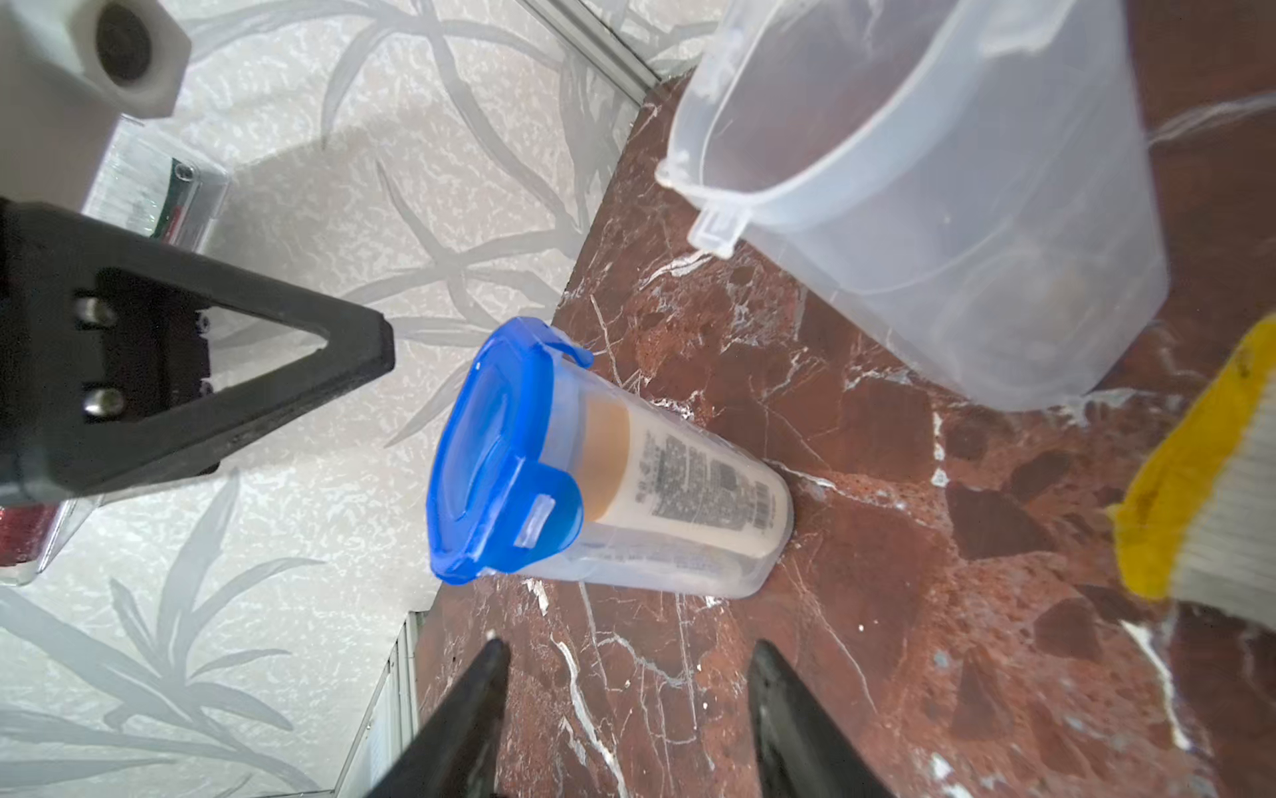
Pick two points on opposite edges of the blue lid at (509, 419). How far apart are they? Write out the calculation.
Physical size ≈ 7.9 cm
Edge pixels: (500, 570), (516, 318)
Size in the image = √((516 − 500)² + (570 − 318)²) = 253 px
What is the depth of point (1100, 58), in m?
0.075
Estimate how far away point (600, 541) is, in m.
0.159
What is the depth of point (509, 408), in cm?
13.7
